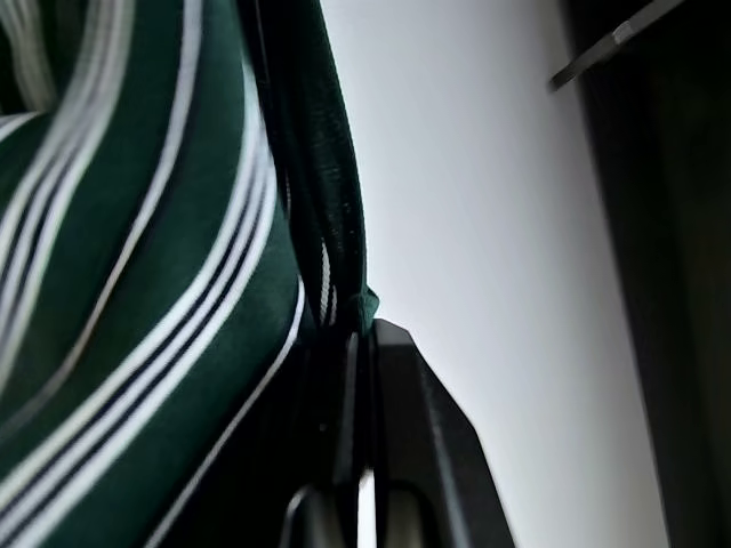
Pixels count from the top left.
- line length the spot at (439, 30) to the spot at (324, 180) (metres): 0.97
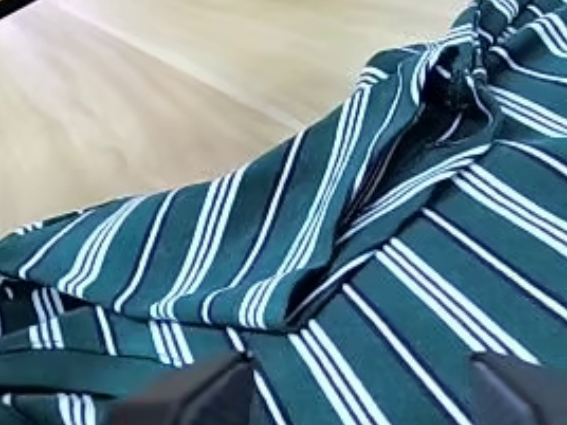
- line length the spot at (502, 24) to the spot at (553, 396) (metres): 0.22
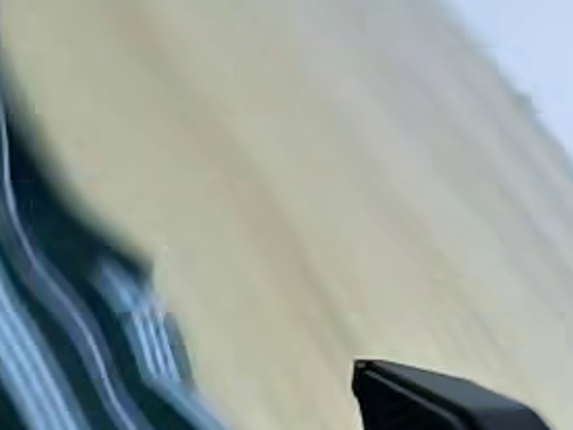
- line length the spot at (437, 397) to the spot at (189, 400) (metres): 0.10
